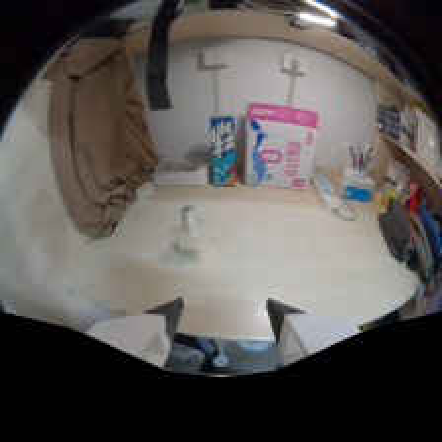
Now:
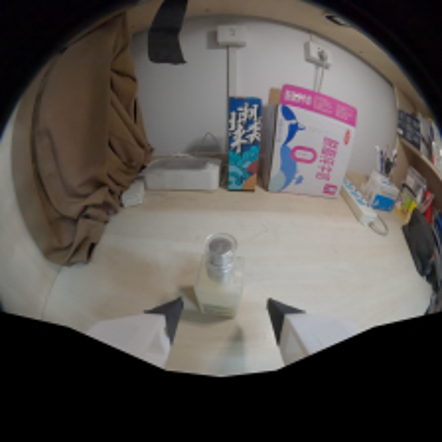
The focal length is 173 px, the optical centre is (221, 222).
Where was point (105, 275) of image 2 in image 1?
[124, 241]
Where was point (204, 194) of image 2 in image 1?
[196, 189]
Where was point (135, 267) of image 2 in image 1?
[145, 235]
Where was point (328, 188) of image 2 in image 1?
[296, 182]
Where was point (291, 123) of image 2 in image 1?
[258, 133]
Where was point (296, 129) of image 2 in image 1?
[263, 137]
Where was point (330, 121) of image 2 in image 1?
[292, 127]
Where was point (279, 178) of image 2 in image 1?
[252, 176]
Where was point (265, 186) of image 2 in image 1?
[243, 182]
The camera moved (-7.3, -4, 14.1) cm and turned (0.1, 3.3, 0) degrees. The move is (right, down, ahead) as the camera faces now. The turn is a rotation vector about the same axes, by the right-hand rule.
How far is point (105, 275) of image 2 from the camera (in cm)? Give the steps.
Same point in image 1: (124, 241)
Lens distortion: too large to triangulate
Estimated depth ≈ 23.2 cm
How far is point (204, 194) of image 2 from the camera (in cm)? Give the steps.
Same point in image 1: (196, 189)
Lens distortion: small
Without the rotation = (196, 189) rotated by (-0.1, -3.3, 0) degrees = (186, 189)
Parallax in x = 186 − 204 = -18 px
Pixels from centre = 186 − 221 = -35 px
Depth = (focal length × move right − pixels from centre × move ahead) / parallax = (173 × (-7.3) − (-35) × 14.1) / (-18) = (-1262.9 − (-493.5)) / (-18) = -769.4 / (-18) = 42.7 cm
